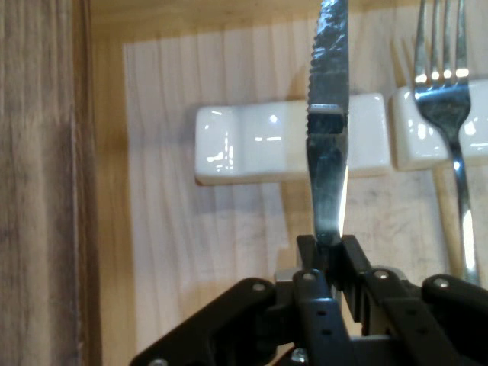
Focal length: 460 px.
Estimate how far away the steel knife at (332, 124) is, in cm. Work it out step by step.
True size ~ 1.4 cm
Edge pixels: (307, 124), (348, 124)
Apparent size = 348 - 307 = 41 px
Distance from the camera = focal length * true size / apparent size = 460 * 1.4 / 41 = 15.7 cm
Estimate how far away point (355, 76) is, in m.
0.266
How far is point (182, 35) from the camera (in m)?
0.283
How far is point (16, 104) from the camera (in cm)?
17.4
